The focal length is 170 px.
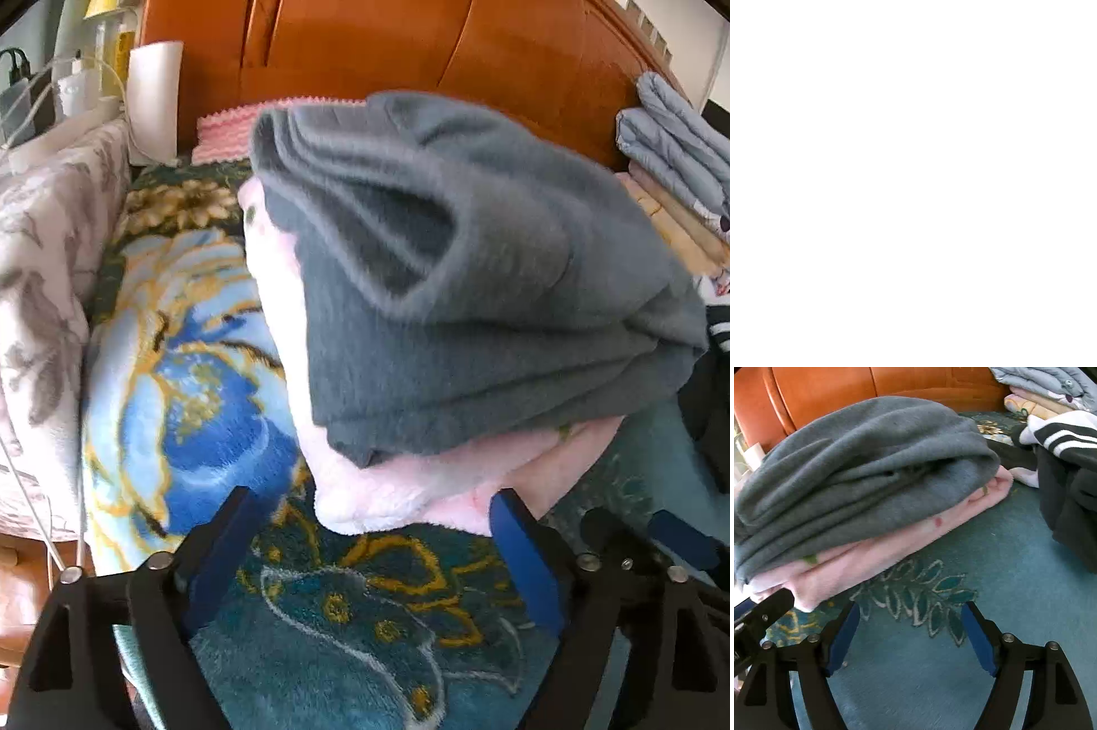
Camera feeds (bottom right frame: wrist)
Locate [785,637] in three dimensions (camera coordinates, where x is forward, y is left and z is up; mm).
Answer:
(113, 125, -83)

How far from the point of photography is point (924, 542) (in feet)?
0.509

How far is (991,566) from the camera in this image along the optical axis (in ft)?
0.458

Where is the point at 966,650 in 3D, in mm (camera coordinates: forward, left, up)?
(102, -37, -71)

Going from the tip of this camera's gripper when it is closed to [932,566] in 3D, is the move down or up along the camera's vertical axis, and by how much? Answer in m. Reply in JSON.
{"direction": "up", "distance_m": 0.029}

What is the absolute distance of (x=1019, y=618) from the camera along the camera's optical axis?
109mm

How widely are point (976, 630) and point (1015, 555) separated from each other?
9.2 cm

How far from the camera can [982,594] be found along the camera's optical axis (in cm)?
12.6

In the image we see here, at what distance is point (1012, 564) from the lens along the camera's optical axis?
0.137m

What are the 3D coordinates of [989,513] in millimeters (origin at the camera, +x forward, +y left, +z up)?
(177, -83, 39)

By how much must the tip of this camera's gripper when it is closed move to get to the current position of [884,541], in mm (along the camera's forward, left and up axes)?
(6, 21, 50)

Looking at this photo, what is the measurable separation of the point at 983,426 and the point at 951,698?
54.9cm

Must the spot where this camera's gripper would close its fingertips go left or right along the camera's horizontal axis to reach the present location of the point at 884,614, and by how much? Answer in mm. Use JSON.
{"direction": "left", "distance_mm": 21}

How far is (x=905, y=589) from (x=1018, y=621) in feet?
0.314

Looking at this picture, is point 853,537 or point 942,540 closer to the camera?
point 853,537

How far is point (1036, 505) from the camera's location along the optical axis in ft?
0.589

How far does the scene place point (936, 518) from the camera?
0.148 m

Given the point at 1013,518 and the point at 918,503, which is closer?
the point at 918,503

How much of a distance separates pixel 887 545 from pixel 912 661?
0.089 m

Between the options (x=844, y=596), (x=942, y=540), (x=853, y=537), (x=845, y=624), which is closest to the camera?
(x=845, y=624)

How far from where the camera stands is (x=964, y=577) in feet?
0.449

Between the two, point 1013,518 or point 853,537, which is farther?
point 1013,518

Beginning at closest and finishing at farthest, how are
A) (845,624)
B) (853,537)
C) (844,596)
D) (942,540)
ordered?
(845,624) < (853,537) < (844,596) < (942,540)

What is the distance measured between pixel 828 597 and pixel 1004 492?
218mm

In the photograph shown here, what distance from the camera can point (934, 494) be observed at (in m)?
0.124

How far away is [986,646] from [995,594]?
0.205ft

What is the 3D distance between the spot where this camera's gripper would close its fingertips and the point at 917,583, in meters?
0.020
